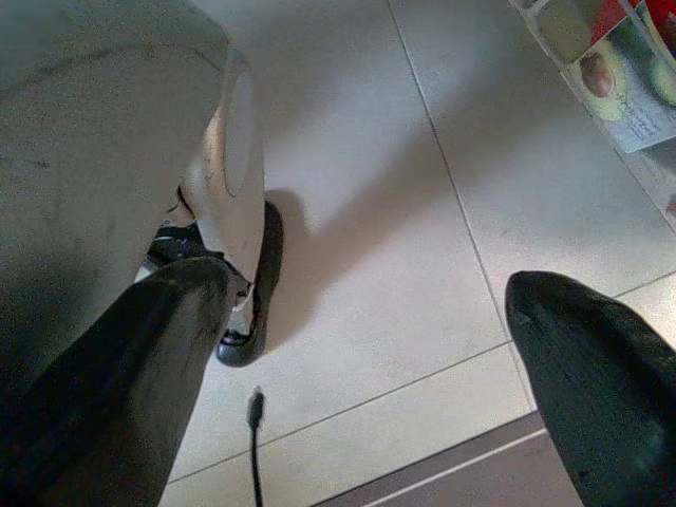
### Checking: how far is the spot at x=469, y=350 from my camera right now?
Options: 926 millimeters | 568 millimeters | 1511 millimeters | 2464 millimeters
568 millimeters

### What's the camera's distance to the spot at x=480, y=201?
Options: 858 millimeters | 562 millimeters | 1310 millimeters
562 millimeters

### Give me the range from the camera to the spot at x=592, y=186.
Options: 560 millimeters | 261 millimeters
560 millimeters

### What is the distance between the camera and the spot at x=533, y=21?
Options: 883 millimeters | 2599 millimeters | 515 millimeters | 1515 millimeters
515 millimeters

### Please tell me the depth of the spot at x=458, y=396 as seen from the camera.
Options: 269 millimeters | 127 millimeters | 568 millimeters | 1200 millimeters
568 millimeters

